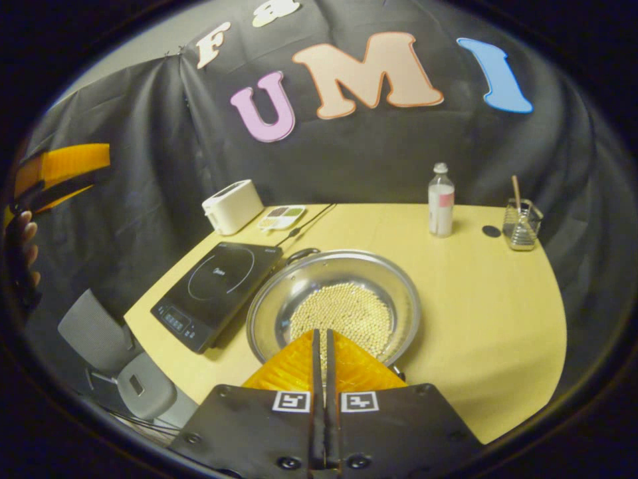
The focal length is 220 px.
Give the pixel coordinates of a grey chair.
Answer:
(149, 390)

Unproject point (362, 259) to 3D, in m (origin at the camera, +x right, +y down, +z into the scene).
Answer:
(0.078, 0.041, 0.376)

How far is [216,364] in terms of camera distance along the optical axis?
29.4 cm

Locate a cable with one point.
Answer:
(312, 216)

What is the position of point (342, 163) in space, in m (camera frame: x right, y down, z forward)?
(0.076, -0.279, 0.652)

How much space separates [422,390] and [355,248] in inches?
18.13

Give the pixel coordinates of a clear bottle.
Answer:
[440,199]

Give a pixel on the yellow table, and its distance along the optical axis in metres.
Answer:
[482, 313], 0.272 metres

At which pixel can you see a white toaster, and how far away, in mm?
(231,205), 707 mm

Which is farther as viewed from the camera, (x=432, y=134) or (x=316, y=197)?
(x=316, y=197)

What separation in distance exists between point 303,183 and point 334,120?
0.284m

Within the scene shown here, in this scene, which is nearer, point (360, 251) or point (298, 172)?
point (360, 251)

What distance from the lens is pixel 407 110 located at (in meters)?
0.460

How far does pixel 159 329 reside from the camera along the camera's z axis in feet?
1.229

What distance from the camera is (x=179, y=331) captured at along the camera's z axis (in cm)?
31.0

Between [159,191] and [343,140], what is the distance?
31.74 inches

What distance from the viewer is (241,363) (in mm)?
294

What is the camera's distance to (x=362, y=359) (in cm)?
9.9

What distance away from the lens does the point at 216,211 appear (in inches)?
26.44

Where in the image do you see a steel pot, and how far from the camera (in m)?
[296, 303], 0.374 m

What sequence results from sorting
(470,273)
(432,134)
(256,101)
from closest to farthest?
(470,273), (432,134), (256,101)

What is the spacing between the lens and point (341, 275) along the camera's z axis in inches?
15.56

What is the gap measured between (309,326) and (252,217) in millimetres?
590
